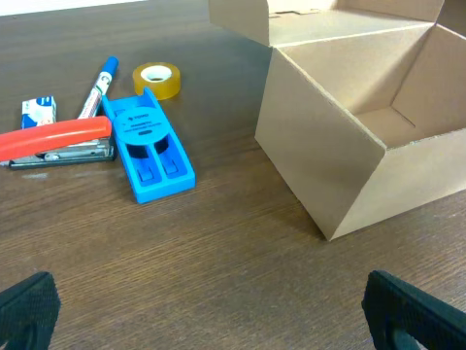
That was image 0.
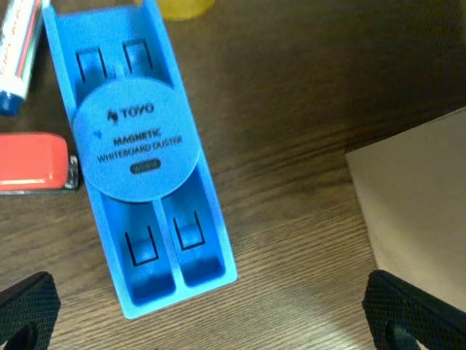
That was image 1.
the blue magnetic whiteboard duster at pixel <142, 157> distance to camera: 13.2 centimetres
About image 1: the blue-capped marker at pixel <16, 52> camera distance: 13.5 centimetres
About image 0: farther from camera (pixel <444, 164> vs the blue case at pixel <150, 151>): the blue case at pixel <150, 151>
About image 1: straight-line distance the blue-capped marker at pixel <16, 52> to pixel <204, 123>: 9.3 centimetres
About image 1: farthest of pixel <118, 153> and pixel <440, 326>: pixel <118, 153>
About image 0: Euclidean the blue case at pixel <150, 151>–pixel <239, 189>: 8.7 centimetres
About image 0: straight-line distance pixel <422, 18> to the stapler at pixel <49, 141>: 38.8 centimetres
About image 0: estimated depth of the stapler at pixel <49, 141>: 26.1 centimetres
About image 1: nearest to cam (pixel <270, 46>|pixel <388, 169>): pixel <388, 169>
